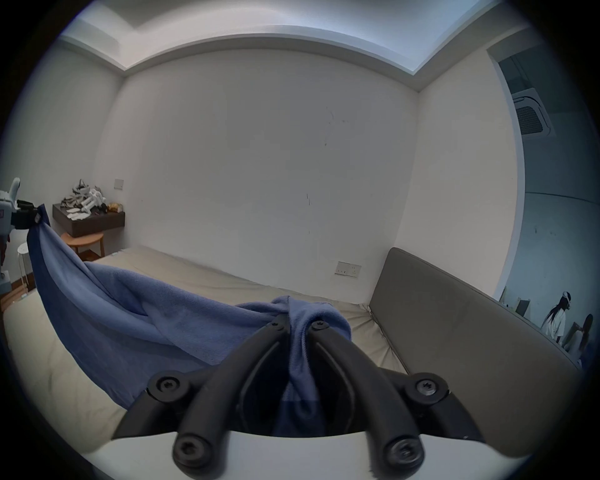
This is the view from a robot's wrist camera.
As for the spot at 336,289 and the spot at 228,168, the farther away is the spot at 336,289.
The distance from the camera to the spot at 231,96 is 95.6 cm.
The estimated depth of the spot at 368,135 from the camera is 103.5 cm.
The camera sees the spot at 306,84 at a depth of 95.2 cm.
